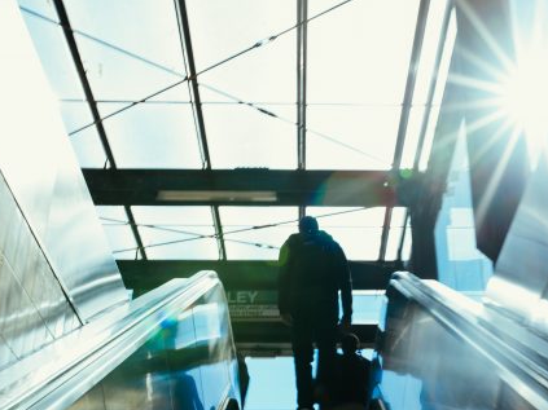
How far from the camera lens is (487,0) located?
574 cm

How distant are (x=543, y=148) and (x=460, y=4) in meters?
2.66

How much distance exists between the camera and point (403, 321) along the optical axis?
4480 millimetres

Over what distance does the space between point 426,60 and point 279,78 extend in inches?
90.6

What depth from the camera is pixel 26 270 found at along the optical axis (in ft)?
11.3

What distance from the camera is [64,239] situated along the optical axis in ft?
13.0

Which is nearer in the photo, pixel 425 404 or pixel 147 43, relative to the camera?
pixel 425 404

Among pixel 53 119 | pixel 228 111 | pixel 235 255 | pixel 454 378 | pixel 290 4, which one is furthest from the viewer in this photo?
pixel 235 255

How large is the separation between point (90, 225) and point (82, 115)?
5770 millimetres

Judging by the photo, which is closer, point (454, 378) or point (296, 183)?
point (454, 378)

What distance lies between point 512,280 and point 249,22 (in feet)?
19.2

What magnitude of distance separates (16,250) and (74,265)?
2.91ft

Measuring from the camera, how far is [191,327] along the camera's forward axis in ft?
14.1

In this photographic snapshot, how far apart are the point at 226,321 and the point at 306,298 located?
3.87ft

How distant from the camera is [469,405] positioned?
7.86 feet

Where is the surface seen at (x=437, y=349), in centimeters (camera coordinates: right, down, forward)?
(94, 83, 317)

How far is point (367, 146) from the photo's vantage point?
10.2 meters

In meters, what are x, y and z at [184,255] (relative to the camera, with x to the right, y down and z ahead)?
(-2.09, 1.20, 13.54)

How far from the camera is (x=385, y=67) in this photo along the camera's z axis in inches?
343

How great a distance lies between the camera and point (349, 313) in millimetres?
5699

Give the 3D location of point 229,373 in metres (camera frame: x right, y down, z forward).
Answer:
(-0.48, 1.88, 6.33)

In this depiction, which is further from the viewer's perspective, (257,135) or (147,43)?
(257,135)

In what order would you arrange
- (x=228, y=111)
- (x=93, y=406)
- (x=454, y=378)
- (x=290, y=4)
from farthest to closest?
(x=228, y=111) → (x=290, y=4) → (x=454, y=378) → (x=93, y=406)
